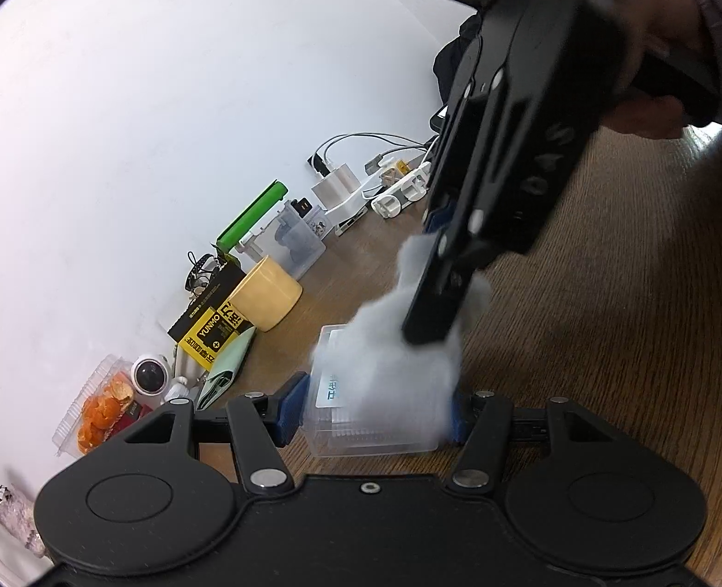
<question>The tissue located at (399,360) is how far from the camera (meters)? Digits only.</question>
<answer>0.125</answer>
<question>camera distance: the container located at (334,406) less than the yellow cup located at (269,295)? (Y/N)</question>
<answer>Y.</answer>
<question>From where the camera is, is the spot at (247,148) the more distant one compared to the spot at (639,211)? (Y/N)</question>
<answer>Y.</answer>
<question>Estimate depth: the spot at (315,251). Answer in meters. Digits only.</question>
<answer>0.624</answer>
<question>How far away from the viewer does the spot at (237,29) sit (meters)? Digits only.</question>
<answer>0.698</answer>
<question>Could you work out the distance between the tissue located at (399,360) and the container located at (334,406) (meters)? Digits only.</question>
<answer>0.033</answer>
